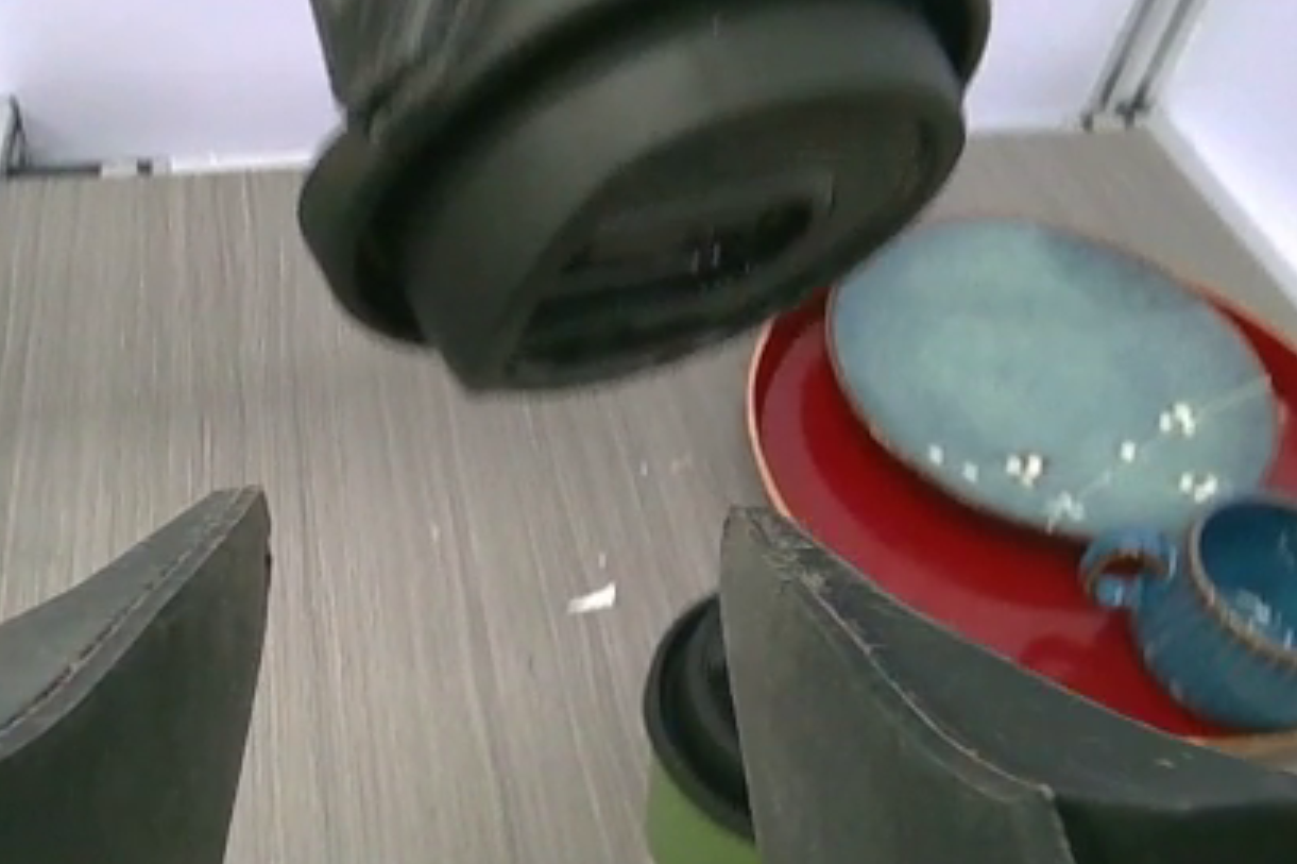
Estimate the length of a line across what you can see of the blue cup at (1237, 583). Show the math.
Physical span ≈ 8.6 cm
Edges: (1214, 503), (1279, 727)
Span in the image = sqrt((1279 - 1214)^2 + (727 - 503)^2) = 233 px
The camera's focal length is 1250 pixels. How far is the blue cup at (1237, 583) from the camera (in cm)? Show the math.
Distance = focal length * physical span / span in the image = 1250 * 8.6 / 233 = 46.1 cm
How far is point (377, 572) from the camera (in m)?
0.528
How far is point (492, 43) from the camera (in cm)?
12.4
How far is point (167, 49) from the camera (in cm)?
74.4
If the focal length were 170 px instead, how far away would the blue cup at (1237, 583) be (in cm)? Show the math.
Distance = focal length * physical span / span in the image = 170 * 8.6 / 233 = 6.3 cm
